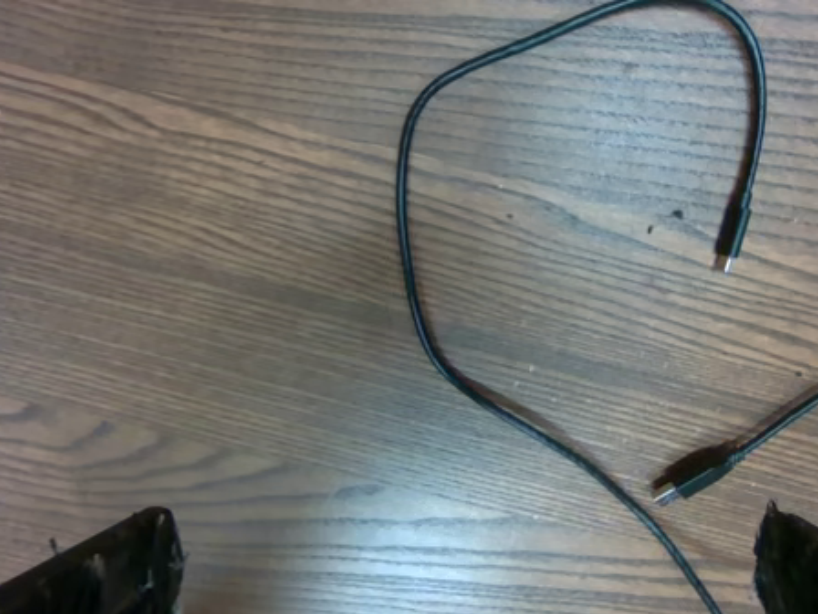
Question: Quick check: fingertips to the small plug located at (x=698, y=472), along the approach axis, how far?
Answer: 6.5 inches

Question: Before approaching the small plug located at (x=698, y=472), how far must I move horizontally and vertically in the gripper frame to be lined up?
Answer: right: 4.4 inches / down: 4.8 inches

